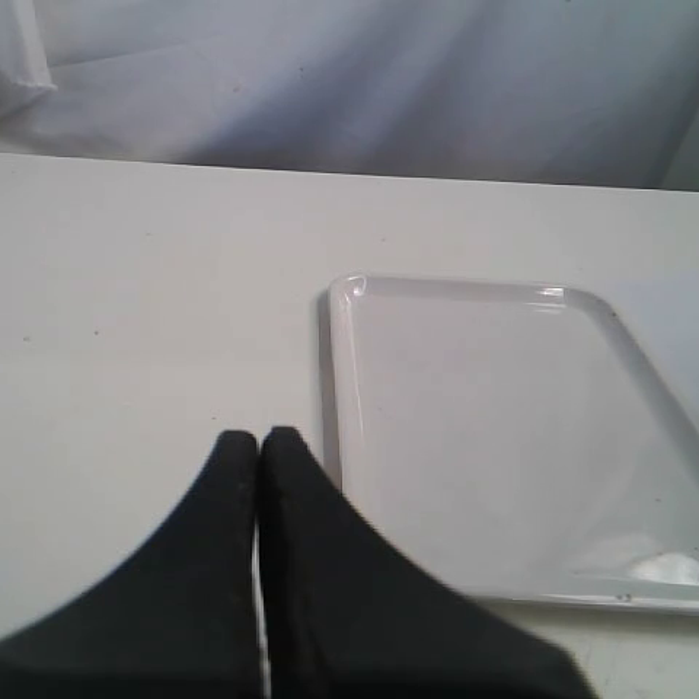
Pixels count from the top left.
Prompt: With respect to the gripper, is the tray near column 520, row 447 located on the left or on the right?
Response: right

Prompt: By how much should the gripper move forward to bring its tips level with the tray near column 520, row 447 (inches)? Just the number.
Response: 9.2

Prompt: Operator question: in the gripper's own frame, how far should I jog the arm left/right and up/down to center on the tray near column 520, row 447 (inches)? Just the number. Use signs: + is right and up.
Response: [5.5, -5.0]

